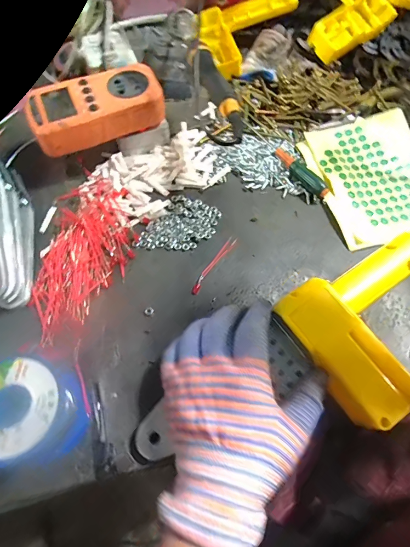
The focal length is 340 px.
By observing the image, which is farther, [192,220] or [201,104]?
[201,104]

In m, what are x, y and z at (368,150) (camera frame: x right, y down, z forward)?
(0.188, -0.142, 0.395)

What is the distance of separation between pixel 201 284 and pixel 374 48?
428 millimetres

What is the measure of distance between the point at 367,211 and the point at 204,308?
0.20m

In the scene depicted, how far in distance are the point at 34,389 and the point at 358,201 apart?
0.34 meters

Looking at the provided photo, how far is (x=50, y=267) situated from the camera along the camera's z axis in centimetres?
32.1

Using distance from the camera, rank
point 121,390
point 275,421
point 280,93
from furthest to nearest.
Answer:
point 280,93 → point 121,390 → point 275,421

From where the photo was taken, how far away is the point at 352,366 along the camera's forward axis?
245 millimetres

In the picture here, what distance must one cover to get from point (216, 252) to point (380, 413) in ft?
0.63

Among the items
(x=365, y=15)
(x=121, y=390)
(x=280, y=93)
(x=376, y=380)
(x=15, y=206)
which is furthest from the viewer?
(x=365, y=15)

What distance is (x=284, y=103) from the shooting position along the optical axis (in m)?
0.42

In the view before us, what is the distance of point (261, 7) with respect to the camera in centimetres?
46.9

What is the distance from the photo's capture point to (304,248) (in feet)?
1.14

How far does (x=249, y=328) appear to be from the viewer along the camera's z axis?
0.792 feet

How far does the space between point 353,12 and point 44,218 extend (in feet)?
1.58

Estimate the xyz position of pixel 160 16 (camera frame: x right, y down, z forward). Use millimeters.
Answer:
(-63, -368, 490)

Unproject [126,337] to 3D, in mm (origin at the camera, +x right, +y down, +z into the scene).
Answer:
(-68, 56, 298)

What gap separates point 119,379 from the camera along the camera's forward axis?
28.4 cm

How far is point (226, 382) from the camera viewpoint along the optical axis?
21.6 centimetres

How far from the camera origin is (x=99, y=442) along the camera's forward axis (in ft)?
0.87

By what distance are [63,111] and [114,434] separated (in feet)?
1.00

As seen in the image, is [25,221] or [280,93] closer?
[25,221]

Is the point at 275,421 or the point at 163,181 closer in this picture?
the point at 275,421
